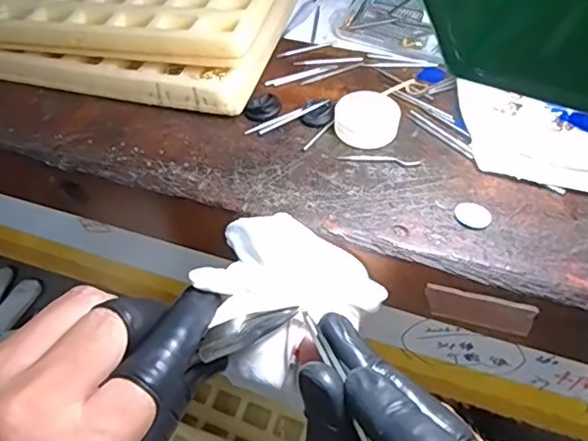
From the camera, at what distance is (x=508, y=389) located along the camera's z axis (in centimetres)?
32.8

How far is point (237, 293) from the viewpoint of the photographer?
0.805 feet

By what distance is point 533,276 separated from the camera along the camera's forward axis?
243 mm

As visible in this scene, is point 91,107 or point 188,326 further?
point 91,107

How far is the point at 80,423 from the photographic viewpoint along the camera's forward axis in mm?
182

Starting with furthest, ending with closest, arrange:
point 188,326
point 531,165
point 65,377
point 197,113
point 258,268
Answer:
1. point 197,113
2. point 531,165
3. point 258,268
4. point 188,326
5. point 65,377

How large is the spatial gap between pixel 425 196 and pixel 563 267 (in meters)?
0.063

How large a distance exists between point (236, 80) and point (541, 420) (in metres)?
0.258

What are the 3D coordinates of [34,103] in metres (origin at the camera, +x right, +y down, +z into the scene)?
(-0.150, -0.067, 0.313)

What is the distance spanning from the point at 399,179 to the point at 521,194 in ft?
0.180

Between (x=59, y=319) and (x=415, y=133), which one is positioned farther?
(x=415, y=133)

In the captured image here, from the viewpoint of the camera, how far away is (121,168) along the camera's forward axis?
281mm

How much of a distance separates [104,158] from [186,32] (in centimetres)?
8.0

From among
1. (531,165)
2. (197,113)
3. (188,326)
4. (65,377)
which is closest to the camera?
(65,377)

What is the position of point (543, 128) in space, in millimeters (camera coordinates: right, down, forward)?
(126, -48, 295)

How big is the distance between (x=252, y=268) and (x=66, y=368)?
0.089 m

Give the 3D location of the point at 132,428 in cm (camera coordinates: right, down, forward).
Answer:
(-5.3, 6.8, 19.1)

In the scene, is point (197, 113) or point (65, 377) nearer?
point (65, 377)

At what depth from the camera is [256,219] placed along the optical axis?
26.1 cm

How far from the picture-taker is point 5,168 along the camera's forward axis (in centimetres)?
30.4

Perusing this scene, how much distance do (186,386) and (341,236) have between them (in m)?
0.090

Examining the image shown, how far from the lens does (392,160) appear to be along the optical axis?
0.284 metres

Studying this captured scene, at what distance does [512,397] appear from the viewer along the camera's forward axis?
334mm
